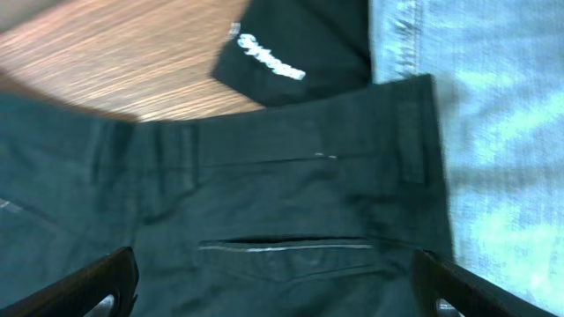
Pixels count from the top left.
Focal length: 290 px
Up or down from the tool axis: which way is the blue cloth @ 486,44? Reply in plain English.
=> It's up.
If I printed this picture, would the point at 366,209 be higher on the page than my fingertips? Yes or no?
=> Yes.
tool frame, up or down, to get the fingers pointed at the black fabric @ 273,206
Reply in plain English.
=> The gripper should go down.
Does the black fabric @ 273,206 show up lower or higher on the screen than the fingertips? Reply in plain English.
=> In the photo, the black fabric @ 273,206 appears higher than the fingertips.
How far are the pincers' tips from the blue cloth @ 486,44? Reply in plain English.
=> Approximately 0.16 meters.
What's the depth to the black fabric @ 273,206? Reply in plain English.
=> Approximately 0.21 meters.
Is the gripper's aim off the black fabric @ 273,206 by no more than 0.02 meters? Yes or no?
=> no
